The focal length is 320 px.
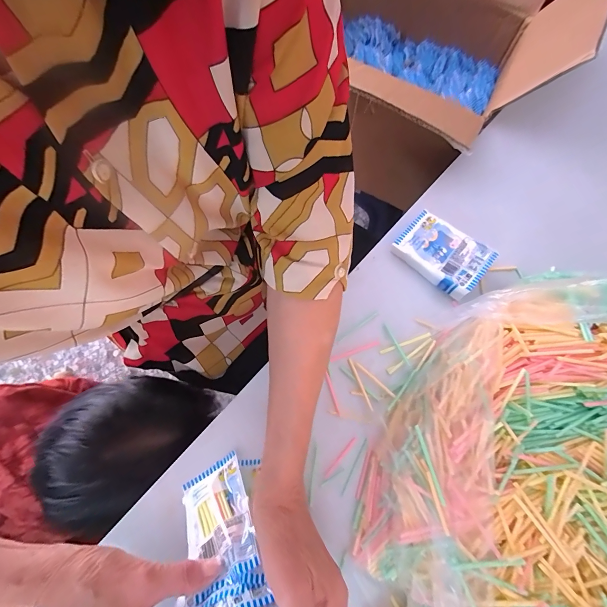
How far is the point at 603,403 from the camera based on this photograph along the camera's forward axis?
31.2cm

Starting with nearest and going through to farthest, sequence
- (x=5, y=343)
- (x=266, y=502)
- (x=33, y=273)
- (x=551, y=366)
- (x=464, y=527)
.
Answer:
(x=33, y=273), (x=5, y=343), (x=266, y=502), (x=464, y=527), (x=551, y=366)

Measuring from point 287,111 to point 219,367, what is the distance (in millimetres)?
350

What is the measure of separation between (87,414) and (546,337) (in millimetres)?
503

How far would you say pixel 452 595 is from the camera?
0.264m

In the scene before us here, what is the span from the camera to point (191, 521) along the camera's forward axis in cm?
30.4

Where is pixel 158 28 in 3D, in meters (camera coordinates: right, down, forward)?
(-0.069, -0.130, 0.154)

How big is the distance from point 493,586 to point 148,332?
0.413m

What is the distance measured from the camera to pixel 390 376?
362 millimetres

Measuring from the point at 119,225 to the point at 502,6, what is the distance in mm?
745

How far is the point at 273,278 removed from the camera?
0.908 feet

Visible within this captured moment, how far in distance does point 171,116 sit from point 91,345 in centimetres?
107.7

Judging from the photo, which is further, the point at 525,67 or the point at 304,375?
the point at 525,67

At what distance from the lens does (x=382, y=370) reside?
0.366 m

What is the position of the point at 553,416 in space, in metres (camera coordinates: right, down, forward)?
(0.247, 0.112, 0.321)

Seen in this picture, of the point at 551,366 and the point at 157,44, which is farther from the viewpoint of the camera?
the point at 551,366

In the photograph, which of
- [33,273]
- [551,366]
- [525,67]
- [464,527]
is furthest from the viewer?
[525,67]

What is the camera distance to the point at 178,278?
27.5cm

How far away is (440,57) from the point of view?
0.640m

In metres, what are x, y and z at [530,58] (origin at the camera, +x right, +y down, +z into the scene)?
(0.341, -0.367, 0.488)

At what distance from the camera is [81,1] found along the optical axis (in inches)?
5.43

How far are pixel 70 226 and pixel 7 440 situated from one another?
421mm

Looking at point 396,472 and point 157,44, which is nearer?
point 157,44
